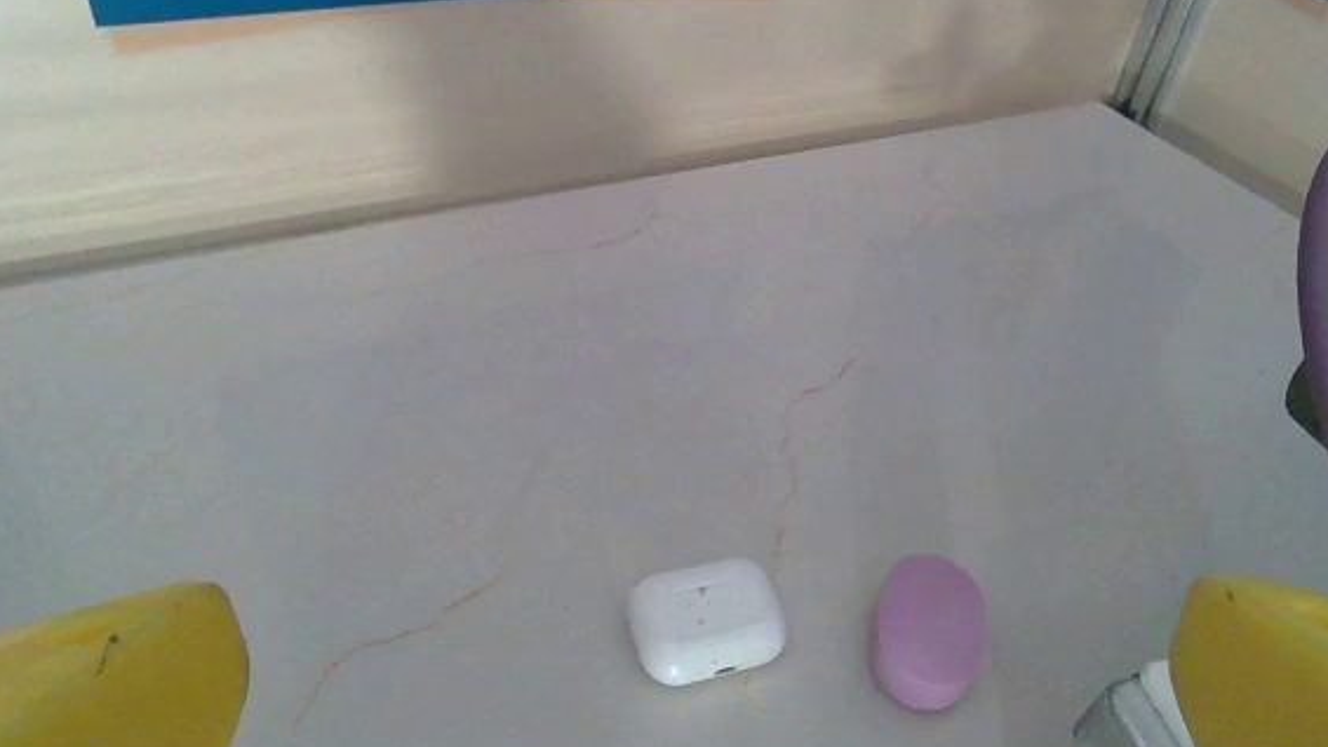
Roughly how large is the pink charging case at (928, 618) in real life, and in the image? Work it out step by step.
True span ≈ 5.9 cm
Endpoints: (928, 555), (928, 710)
Span in pixels = 710 - 555 = 155 px
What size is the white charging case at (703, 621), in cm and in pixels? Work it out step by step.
True span ≈ 5.8 cm
Endpoints: (632, 640), (778, 603)
Span in pixels = √((778 - 632)² + (640 - 603)²) = 151 px
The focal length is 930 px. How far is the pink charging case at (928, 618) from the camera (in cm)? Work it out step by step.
Distance = focal length · true span / span in pixels = 930 · 5.9 / 155 = 35.4 cm
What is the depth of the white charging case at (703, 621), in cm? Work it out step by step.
Distance = focal length · true span / span in pixels = 930 · 5.8 / 151 = 35.7 cm
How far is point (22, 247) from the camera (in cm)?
52.8
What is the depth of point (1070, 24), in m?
0.791
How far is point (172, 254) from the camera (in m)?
0.562
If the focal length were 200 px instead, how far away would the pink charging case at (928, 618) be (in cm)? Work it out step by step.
Distance = focal length · true span / span in pixels = 200 · 5.9 / 155 = 7.6 cm
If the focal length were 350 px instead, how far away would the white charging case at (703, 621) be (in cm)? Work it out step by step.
Distance = focal length · true span / span in pixels = 350 · 5.8 / 151 = 13.4 cm
